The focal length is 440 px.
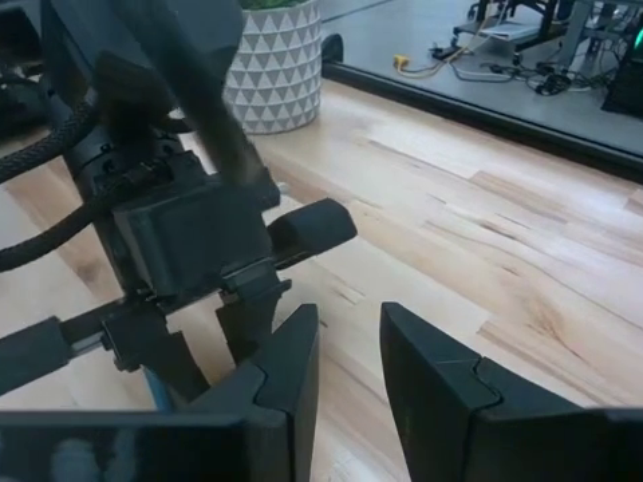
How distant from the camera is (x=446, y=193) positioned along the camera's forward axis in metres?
0.393

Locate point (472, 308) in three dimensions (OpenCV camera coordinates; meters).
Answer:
(0.100, 0.045, 0.291)

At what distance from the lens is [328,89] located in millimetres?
577

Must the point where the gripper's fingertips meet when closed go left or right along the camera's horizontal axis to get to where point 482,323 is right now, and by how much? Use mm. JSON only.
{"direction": "right", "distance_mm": 96}

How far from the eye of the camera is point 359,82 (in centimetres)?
57.9

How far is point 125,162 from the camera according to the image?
20.1 cm

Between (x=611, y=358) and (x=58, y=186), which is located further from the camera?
(x=58, y=186)

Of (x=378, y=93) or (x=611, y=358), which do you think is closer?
(x=611, y=358)

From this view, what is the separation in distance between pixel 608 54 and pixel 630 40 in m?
0.597

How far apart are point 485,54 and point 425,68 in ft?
1.676

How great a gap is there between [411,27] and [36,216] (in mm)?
3951

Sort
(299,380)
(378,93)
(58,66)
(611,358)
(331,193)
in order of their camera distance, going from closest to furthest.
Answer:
(299,380)
(58,66)
(611,358)
(331,193)
(378,93)

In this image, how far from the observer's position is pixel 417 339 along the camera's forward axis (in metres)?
0.084

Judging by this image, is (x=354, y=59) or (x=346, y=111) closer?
(x=346, y=111)

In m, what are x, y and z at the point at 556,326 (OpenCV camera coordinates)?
(0.150, 0.054, 0.280)

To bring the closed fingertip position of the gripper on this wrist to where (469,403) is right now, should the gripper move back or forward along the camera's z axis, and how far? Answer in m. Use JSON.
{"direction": "back", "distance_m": 0.048}

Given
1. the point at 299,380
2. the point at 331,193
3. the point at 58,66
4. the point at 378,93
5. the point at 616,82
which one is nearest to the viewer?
the point at 299,380

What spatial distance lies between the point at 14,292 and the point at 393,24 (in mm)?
4105

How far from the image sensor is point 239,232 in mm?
181

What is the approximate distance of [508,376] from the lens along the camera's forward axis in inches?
2.68

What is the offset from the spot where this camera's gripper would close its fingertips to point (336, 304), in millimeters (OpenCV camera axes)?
(3, 24, 186)

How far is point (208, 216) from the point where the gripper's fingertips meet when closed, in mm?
90

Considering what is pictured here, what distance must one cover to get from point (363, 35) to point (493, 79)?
1.266 meters

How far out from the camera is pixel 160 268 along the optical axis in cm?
17.0

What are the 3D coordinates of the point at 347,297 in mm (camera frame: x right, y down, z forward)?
(18, 39, 299)

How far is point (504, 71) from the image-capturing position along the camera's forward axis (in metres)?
2.924

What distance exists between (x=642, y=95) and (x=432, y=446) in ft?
9.654
